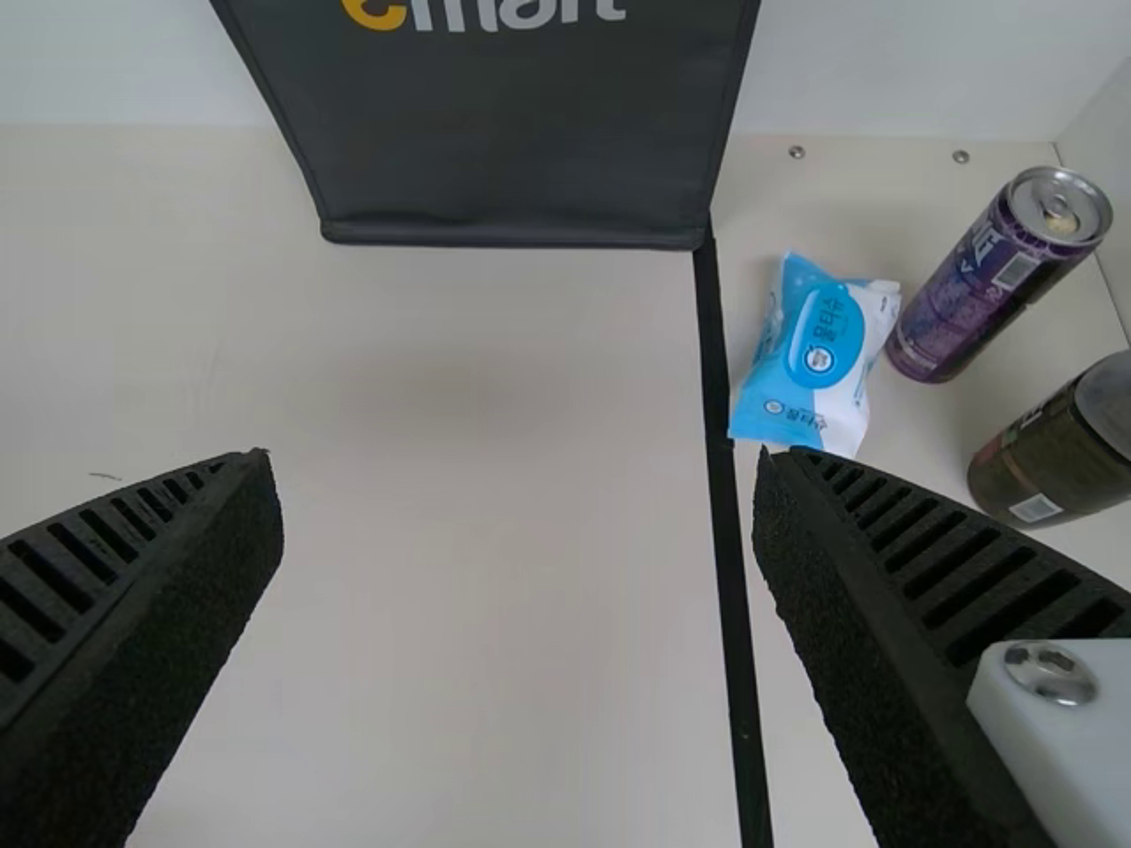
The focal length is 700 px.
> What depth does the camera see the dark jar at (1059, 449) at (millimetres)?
~379 mm
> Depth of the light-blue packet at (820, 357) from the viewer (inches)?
~17.5 in
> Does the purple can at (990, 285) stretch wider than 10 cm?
no
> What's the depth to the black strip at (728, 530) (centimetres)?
~45.2 cm
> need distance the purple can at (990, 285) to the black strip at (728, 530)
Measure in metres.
~0.215 m
